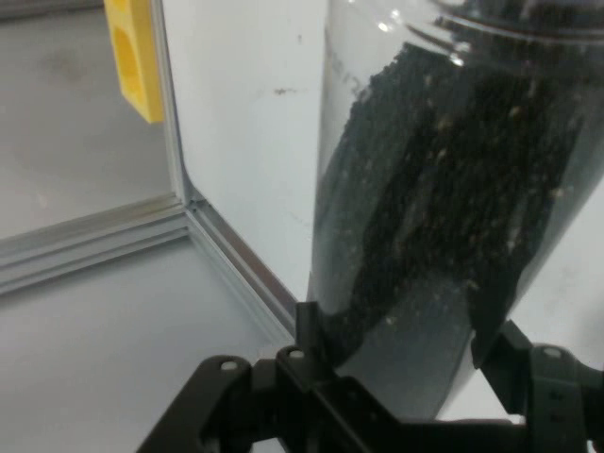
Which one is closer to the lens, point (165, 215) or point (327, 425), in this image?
point (327, 425)

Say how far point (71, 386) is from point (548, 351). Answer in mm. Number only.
698

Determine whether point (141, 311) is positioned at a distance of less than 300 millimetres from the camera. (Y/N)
N

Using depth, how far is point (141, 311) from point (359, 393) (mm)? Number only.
768

